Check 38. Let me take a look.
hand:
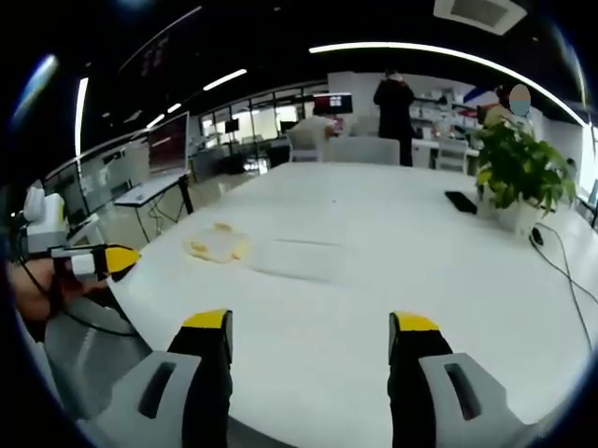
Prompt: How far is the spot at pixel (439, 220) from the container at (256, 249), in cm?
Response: Around 47.3 centimeters

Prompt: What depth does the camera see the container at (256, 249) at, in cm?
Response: Around 42.1 centimeters

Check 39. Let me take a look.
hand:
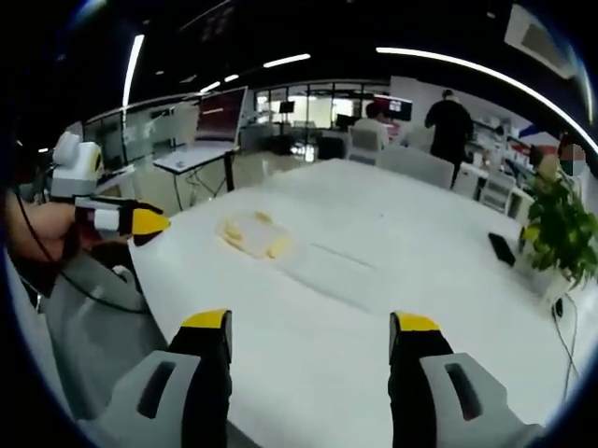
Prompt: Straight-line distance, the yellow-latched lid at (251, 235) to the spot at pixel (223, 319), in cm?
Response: Around 36.5 centimeters

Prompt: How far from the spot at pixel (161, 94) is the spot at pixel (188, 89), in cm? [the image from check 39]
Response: Around 83.0 centimeters

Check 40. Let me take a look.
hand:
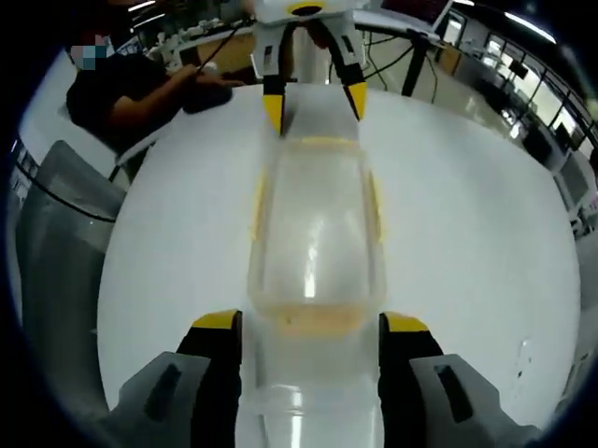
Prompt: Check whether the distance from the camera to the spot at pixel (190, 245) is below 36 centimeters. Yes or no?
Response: Yes

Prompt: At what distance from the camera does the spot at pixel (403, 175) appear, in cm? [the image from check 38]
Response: Around 83.2 centimeters

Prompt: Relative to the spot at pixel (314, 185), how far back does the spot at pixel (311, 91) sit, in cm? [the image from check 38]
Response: Around 382.8 centimeters

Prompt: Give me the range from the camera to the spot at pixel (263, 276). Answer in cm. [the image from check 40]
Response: Around 15.6 centimeters

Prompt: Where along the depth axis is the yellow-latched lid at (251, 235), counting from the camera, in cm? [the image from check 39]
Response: Around 44.6 centimeters

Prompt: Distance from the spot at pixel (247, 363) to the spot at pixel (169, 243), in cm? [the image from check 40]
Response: Around 13.8 centimeters

